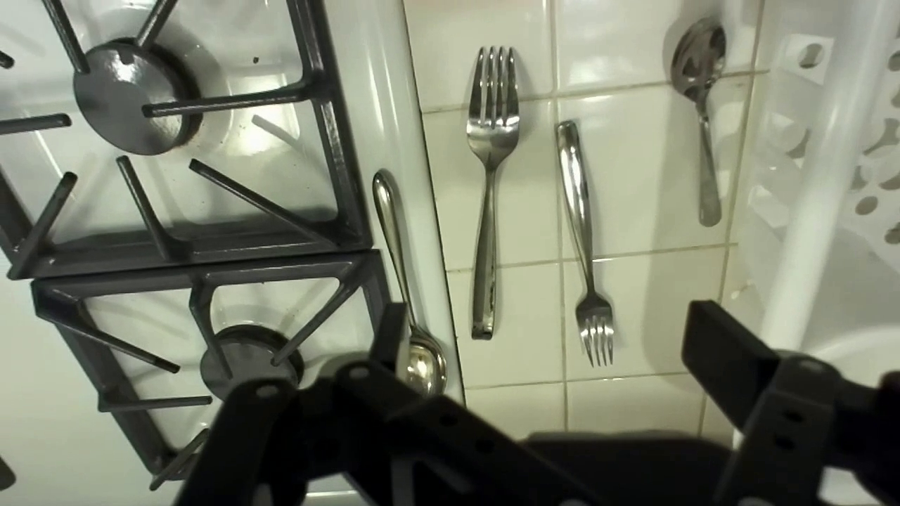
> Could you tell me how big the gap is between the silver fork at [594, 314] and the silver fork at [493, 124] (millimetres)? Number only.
24
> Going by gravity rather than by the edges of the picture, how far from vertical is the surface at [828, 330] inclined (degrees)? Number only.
3
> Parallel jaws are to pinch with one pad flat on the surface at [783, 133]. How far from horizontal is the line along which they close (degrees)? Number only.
60
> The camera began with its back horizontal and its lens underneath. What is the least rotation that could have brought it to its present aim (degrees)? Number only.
30
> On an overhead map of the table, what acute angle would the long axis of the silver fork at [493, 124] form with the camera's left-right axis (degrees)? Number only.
89
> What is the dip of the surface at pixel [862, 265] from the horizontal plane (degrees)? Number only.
90
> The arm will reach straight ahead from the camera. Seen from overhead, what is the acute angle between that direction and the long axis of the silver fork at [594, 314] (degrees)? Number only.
21
